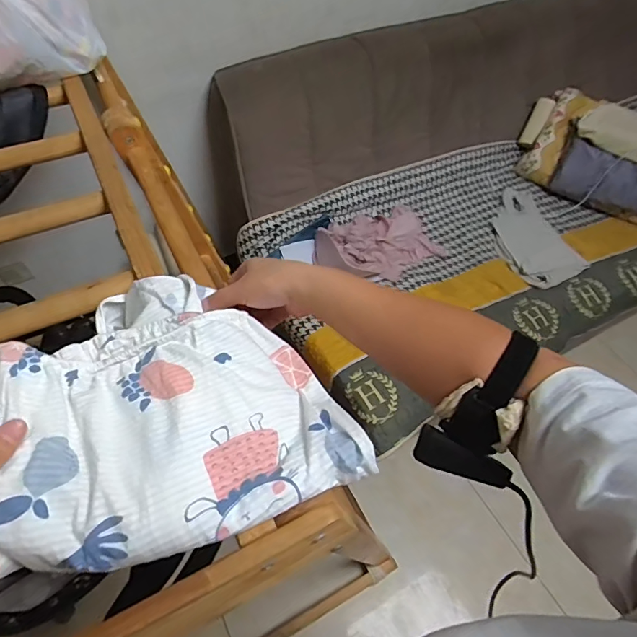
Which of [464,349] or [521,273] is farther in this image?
[521,273]

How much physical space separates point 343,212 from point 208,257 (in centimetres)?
79.5

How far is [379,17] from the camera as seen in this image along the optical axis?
1389 mm

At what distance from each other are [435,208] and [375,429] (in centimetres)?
98.7

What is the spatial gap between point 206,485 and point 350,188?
4.425 feet

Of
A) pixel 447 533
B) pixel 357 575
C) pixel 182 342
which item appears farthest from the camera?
pixel 447 533

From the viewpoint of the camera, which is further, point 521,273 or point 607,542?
point 521,273

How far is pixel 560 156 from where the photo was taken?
176.8 centimetres

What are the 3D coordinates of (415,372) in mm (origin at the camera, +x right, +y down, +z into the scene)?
(78, 43, 376)

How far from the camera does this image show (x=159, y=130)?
1.304 meters

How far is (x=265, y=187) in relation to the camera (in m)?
1.366

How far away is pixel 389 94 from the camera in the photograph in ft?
4.663

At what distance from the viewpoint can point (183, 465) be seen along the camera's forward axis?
318 mm

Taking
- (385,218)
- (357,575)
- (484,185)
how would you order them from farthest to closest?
(484,185)
(385,218)
(357,575)

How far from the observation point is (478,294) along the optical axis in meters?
1.444

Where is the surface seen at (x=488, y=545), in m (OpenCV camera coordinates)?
(0.497, 0.661, 1.402)

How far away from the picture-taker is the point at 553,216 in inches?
70.35

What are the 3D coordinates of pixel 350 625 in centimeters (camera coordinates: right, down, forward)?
(8.4, 82.0, 127.6)

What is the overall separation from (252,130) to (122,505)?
116.8 centimetres

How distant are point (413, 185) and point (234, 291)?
1.420m

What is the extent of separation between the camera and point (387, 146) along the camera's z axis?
5.068ft

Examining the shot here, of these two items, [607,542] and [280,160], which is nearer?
[607,542]

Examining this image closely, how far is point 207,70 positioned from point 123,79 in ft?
0.753
